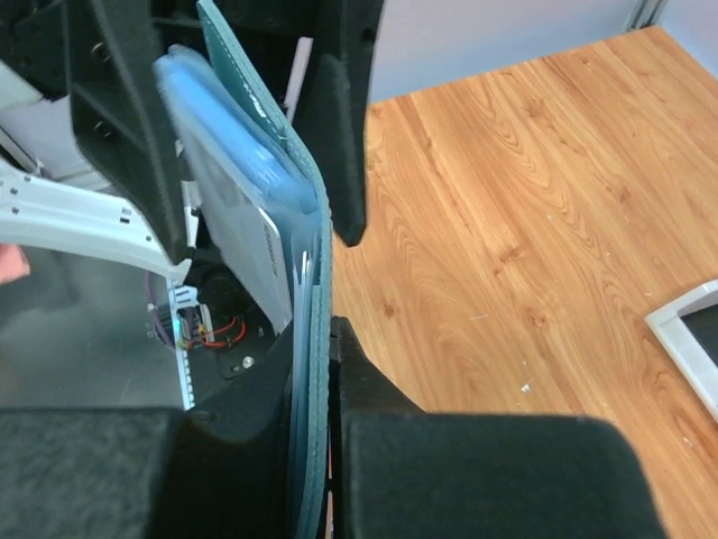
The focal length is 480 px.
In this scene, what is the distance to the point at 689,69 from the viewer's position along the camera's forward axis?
74.7 centimetres

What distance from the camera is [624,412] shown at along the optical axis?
50.8cm

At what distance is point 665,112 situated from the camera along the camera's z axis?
706mm

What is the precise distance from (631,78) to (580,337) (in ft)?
1.479

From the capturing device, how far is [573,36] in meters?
0.805

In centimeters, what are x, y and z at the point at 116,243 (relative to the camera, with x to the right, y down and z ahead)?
(-22.2, -2.4, 43.1)

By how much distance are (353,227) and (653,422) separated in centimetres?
46.9

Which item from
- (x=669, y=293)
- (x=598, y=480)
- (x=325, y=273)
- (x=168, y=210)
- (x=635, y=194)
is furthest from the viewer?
(x=635, y=194)

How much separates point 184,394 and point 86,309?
0.186 m

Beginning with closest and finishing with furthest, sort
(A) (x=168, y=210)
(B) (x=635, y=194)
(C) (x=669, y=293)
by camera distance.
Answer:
1. (A) (x=168, y=210)
2. (C) (x=669, y=293)
3. (B) (x=635, y=194)

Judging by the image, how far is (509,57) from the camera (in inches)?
31.43

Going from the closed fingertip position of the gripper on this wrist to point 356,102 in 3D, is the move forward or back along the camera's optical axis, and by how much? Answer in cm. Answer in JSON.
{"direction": "forward", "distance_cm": 3.8}

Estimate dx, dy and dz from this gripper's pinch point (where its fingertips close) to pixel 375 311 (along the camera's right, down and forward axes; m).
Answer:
(0.030, 0.032, 0.432)

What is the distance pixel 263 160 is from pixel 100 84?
99 mm

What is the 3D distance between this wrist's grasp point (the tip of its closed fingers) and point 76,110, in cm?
12.4

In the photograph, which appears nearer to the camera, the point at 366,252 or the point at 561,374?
the point at 561,374

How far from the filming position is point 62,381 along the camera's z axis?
556 millimetres

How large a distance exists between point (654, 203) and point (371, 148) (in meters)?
0.382

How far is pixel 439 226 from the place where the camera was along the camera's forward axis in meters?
0.635

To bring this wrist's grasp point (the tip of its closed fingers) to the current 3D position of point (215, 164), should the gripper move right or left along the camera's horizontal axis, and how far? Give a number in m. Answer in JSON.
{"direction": "left", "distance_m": 0.026}

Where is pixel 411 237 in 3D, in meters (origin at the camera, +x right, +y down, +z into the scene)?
(0.067, -0.041, 0.628)

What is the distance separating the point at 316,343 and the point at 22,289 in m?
0.681

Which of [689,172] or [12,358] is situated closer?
[12,358]

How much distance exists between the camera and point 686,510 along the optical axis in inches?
18.19

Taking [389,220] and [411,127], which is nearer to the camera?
[389,220]

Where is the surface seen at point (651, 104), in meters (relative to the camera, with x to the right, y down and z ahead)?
(0.429, -0.241, 0.716)

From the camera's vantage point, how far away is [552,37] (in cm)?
79.4
